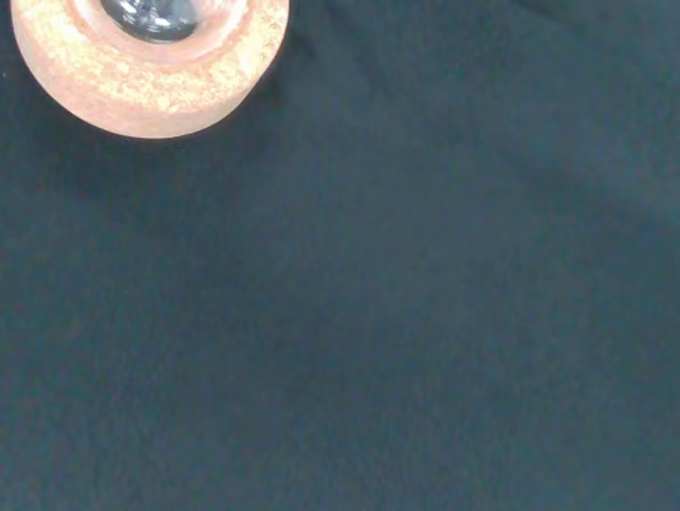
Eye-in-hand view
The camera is 26.1 cm above the table.
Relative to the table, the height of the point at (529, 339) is 0.0 cm.
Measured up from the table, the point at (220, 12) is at 3.2 cm.
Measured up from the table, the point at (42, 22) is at 2.8 cm.
